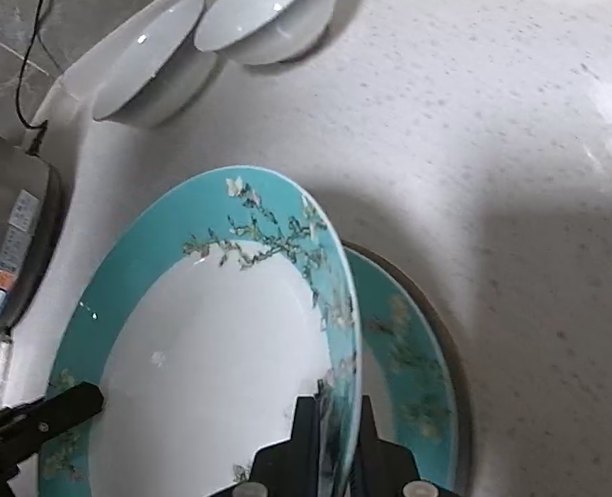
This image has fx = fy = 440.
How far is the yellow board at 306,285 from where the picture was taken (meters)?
Not in view.
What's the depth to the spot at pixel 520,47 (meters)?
0.204 m.
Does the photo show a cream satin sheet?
No.
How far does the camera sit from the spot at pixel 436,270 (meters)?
0.183 m.
